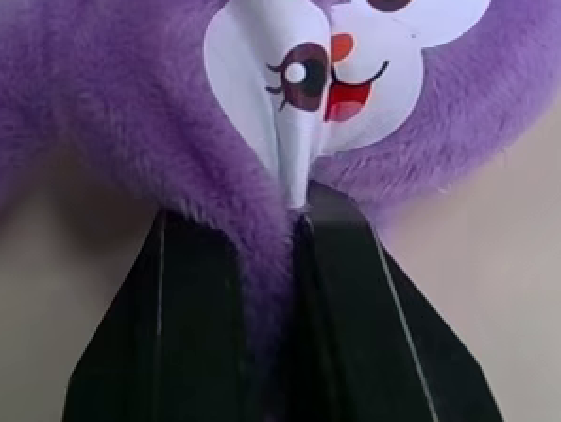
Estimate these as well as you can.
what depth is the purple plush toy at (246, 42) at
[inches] 3.4 inches
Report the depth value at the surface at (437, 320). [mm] 69 millimeters
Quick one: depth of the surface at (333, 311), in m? 0.067 meters
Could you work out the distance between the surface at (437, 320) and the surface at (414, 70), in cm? 4.4 centimeters
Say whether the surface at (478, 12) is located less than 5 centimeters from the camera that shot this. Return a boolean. False
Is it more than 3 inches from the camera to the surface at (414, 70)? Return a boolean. True
